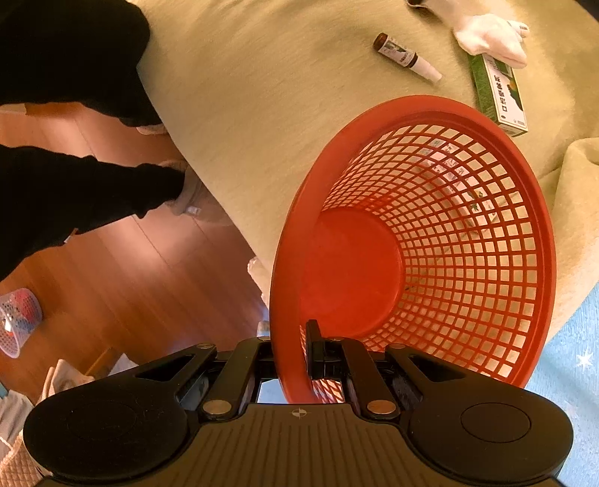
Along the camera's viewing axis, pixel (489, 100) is 24.0 cm out.
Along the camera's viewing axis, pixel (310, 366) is 9.6 cm out.
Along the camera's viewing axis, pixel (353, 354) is 8.6 cm out.
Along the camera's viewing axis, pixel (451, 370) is 6.8 cm out.
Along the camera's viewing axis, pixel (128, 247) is 96.5 cm out.
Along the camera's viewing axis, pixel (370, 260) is 23.9 cm out.
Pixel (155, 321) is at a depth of 106.2 cm.
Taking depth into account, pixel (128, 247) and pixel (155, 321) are 31.7 cm apart.
